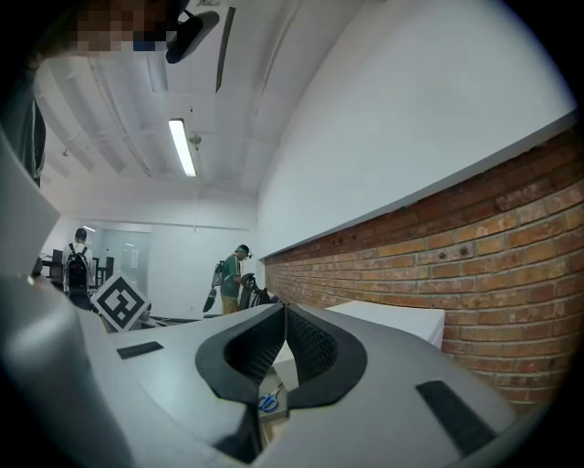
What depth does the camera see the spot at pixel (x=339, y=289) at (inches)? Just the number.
34.4
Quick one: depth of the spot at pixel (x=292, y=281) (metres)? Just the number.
1.605
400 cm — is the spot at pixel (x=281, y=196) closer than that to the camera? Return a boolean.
True
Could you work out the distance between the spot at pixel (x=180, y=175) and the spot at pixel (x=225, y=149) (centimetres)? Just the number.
159.1
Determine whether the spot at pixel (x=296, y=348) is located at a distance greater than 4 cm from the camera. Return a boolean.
True
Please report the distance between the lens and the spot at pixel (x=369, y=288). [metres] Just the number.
0.667
